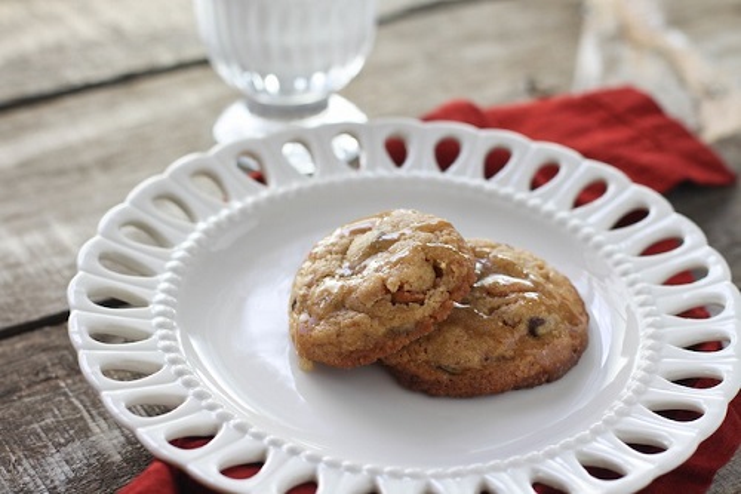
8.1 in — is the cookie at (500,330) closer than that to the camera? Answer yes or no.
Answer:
No
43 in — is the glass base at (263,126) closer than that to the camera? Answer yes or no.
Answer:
Yes
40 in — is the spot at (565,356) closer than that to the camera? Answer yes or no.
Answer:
Yes
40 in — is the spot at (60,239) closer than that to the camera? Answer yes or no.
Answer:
Yes
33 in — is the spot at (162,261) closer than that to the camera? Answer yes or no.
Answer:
Yes
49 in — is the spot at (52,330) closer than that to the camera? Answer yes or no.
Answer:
Yes
